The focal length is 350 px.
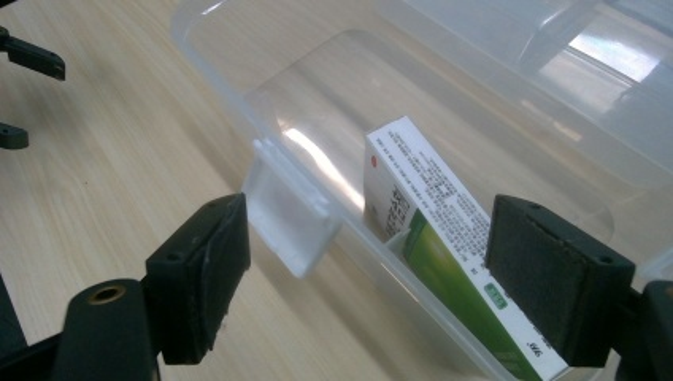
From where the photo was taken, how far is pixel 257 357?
0.758 ft

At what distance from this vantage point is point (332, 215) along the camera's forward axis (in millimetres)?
169

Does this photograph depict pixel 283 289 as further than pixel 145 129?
No

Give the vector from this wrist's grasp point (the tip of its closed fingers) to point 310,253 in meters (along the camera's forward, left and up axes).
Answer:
(0.080, 0.023, -0.029)

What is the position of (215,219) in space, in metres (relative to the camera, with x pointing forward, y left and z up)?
(0.081, 0.028, -0.007)

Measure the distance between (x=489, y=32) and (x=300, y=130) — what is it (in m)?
0.219

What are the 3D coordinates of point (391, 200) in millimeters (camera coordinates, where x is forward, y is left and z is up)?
(200, -32, -6)

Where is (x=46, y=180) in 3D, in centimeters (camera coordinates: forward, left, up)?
(30.4, 25.6, 0.9)

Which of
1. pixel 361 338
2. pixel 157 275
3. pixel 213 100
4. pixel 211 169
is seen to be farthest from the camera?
pixel 213 100

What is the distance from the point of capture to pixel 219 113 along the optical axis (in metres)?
0.325

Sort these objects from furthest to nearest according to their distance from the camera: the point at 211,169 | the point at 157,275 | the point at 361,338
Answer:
the point at 211,169 > the point at 361,338 > the point at 157,275

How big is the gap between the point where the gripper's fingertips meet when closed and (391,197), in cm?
8.8

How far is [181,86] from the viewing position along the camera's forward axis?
1.127 feet

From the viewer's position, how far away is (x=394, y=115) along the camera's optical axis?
31.0cm

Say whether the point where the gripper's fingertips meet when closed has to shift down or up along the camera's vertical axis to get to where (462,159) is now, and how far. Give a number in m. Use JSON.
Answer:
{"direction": "up", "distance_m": 0.032}

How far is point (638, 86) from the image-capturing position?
0.308m

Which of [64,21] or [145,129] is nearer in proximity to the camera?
[145,129]

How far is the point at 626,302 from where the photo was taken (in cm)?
6.6

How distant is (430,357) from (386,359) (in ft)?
0.095

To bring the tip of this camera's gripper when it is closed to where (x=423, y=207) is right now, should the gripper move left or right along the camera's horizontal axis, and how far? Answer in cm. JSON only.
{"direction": "right", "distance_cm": 3.4}

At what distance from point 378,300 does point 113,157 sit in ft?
0.864

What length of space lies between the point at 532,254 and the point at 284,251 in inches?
5.86

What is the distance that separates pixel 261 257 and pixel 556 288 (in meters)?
0.216

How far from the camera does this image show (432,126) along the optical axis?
303 mm

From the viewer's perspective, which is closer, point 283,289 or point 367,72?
point 283,289

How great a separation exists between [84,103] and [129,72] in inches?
2.10

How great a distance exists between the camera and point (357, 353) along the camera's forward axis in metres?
0.229
